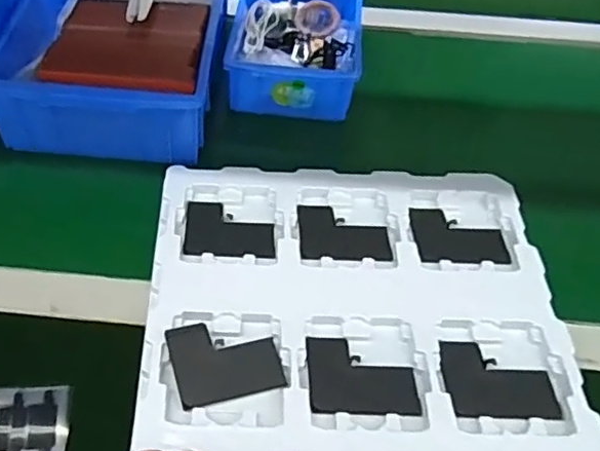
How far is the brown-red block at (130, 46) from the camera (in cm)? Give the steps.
Opposite edges: (46, 49), (199, 62)
True size ≈ 14.7 cm
Apparent size = √((199 − 46)² + (62 − 49)²) = 154 px
Focal length ≈ 610 px
Depth = focal length × true size ÷ apparent size = 610 × 14.7 ÷ 154 = 58.2 cm
